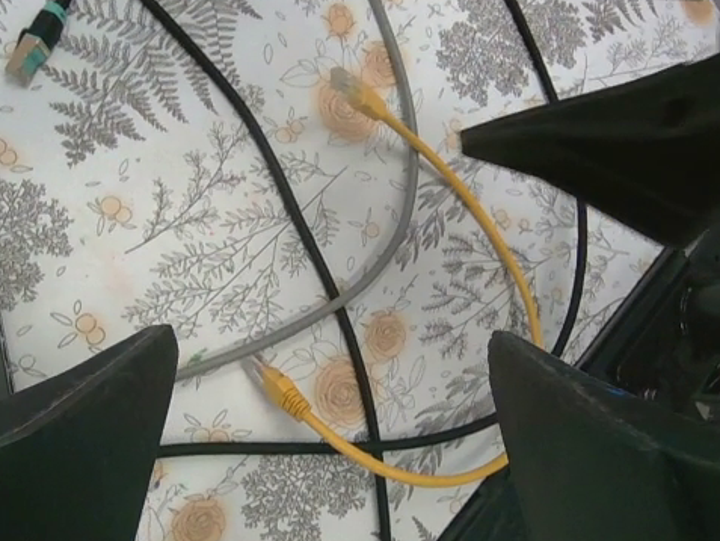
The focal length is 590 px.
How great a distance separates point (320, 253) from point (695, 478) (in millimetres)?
284

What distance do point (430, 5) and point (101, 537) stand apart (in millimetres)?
385

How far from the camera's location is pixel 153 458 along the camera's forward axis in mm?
133

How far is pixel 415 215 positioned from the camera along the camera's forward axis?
37.7 centimetres

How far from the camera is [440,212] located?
385 mm

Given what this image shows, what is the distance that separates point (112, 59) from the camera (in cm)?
30.7

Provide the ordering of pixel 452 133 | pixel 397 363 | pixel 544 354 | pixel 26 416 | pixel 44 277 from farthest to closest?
pixel 452 133, pixel 397 363, pixel 44 277, pixel 544 354, pixel 26 416

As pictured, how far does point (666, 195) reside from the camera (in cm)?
18.3

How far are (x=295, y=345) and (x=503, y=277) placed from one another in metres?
0.153

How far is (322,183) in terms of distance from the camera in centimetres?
35.1

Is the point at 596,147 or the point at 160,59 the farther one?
the point at 160,59

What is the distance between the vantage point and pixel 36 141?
28.7cm

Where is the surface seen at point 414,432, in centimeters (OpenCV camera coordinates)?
(3.3, 9.8, 36.0)

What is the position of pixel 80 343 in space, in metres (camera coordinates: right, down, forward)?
(-0.138, 0.036, 0.285)

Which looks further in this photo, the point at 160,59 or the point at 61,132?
the point at 160,59

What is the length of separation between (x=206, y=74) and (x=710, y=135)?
0.259 metres

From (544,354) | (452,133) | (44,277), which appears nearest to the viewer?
(544,354)

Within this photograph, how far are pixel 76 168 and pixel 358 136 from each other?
0.163 meters

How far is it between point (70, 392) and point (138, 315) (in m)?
0.212

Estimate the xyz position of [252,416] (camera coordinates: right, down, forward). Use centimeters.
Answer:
(-5.8, 7.9, 31.8)

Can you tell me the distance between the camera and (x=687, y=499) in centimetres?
6.7

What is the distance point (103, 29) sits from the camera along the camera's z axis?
30.6 centimetres

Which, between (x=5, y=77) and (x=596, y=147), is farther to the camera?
(x=5, y=77)
